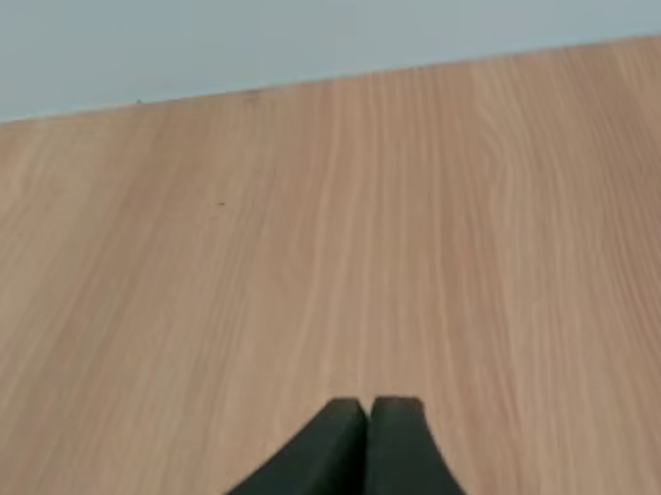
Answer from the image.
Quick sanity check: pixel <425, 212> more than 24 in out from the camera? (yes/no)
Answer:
no
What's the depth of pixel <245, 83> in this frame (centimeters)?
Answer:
roughly 49.4 cm
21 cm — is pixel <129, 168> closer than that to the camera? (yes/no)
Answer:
no
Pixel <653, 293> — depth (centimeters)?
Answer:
roughly 28.8 cm
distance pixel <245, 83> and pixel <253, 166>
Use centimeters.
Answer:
roughly 9.1 cm
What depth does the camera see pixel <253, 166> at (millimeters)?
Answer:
roughly 424 mm
